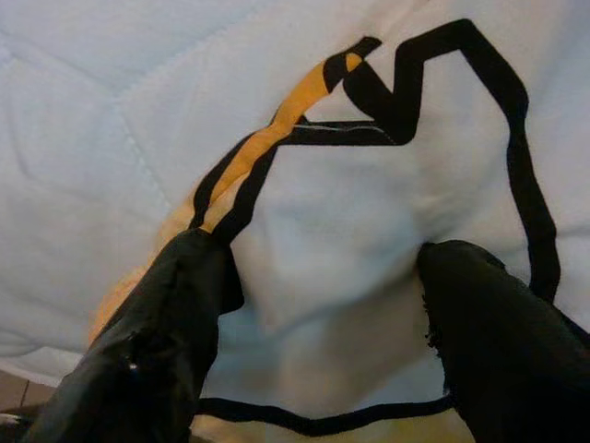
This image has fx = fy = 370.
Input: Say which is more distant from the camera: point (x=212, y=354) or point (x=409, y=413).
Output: Point (x=409, y=413) is deeper.
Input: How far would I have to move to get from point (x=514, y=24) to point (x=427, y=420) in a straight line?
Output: Around 10.1cm.
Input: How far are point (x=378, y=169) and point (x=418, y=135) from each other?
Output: Looks like 1.3cm.
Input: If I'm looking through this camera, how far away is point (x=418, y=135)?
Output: That's 8.7cm.
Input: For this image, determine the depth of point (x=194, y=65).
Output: It's roughly 9.9cm from the lens.
